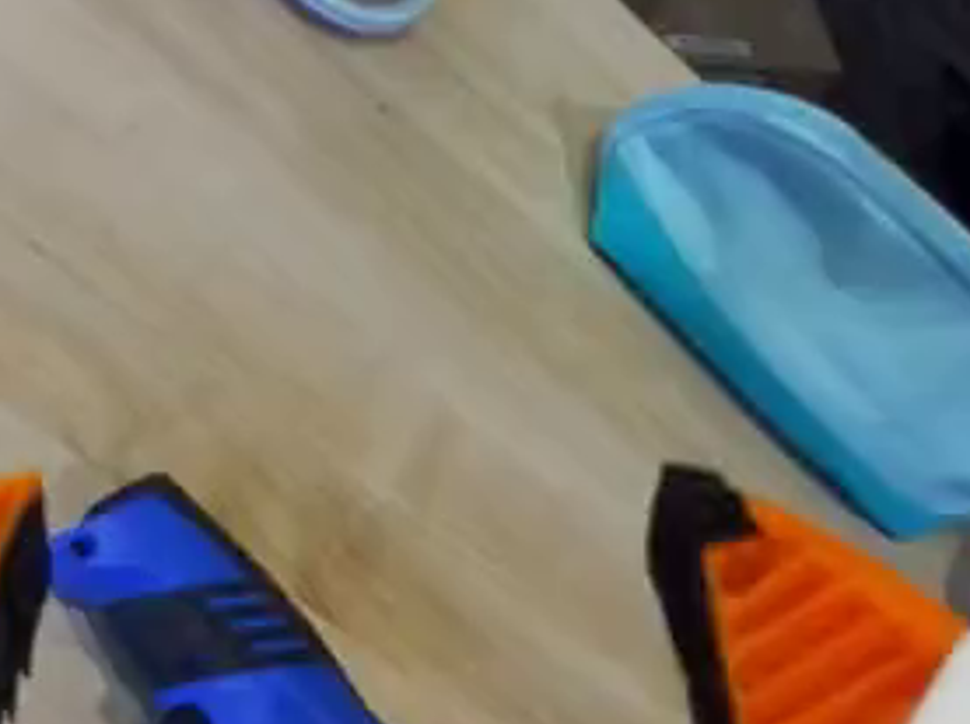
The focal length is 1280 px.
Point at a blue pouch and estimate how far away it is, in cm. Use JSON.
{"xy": [842, 299], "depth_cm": 47.9}
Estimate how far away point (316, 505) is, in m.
0.40
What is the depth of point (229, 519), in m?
0.38
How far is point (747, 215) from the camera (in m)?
0.47
